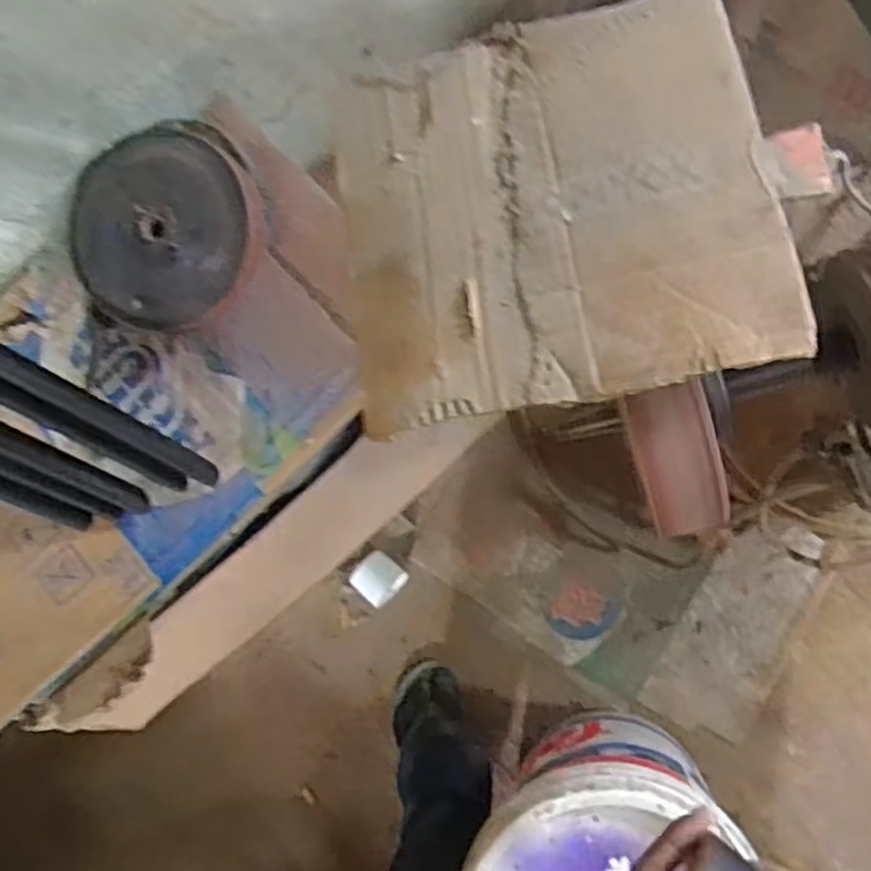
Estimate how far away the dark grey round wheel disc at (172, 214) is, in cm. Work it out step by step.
Edge pixels: (166, 121), (166, 334)
Real size ≈ 20.8 cm
Apparent size = 334 - 121 = 213 px
Focal length ≈ 790 px
Distance from the camera = focal length * real size / apparent size = 790 * 20.8 / 213 = 77.1 cm
